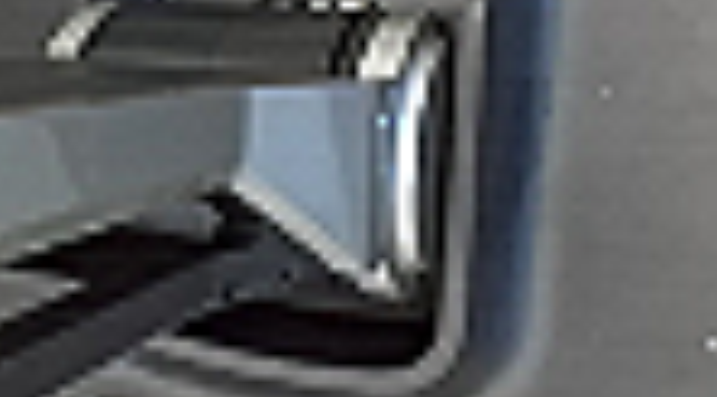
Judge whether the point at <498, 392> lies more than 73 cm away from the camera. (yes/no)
No.
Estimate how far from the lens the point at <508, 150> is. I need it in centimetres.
About 39.1 cm.
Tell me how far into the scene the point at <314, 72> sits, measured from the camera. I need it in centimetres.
About 33.4 cm.
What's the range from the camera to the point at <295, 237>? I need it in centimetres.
About 30.2 cm.
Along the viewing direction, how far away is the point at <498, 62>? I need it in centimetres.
About 39.0 cm.
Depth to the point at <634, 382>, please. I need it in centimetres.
About 38.0 cm.
